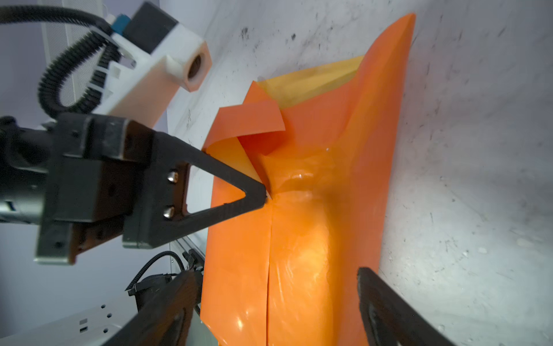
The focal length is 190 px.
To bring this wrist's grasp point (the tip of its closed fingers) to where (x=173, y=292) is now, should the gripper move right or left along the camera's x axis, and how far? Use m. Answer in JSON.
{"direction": "left", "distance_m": 0.041}

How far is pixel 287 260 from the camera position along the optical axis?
0.138 m

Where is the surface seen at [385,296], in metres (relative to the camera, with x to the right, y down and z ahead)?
(0.043, 0.045, 0.074)

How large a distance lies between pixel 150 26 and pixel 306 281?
186 millimetres

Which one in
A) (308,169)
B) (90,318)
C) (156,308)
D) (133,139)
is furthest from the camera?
(90,318)

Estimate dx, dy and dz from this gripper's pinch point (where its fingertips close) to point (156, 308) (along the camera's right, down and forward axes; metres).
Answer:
(-0.043, -0.003, -0.025)

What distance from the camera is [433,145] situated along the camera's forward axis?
135 millimetres

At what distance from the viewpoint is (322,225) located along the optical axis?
0.403 ft

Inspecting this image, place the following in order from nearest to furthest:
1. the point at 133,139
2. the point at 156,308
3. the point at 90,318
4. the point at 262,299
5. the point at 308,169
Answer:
the point at 156,308 → the point at 133,139 → the point at 308,169 → the point at 262,299 → the point at 90,318

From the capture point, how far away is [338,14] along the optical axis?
0.175m

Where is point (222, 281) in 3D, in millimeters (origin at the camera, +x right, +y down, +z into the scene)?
(-50, 103, 192)

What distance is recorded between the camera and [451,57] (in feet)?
0.408

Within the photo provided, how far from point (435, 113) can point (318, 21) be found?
5.22 inches

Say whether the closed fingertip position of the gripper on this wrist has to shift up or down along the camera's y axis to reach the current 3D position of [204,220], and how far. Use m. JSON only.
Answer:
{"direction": "up", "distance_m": 0.019}

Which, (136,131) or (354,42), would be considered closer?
(136,131)

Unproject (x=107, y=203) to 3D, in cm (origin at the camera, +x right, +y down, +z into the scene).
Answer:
(-8.2, 1.6, 9.6)

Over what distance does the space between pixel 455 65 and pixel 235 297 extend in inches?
9.15

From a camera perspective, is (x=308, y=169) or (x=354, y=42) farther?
(x=354, y=42)

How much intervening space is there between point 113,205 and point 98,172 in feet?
0.062

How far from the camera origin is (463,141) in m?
0.124

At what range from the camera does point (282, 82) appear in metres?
0.230

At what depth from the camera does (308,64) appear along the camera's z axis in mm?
203

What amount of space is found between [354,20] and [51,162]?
21.9 cm

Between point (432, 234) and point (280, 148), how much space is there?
0.124m

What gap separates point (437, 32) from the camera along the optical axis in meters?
0.128

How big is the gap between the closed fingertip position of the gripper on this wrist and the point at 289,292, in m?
0.054

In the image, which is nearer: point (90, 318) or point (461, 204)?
point (461, 204)
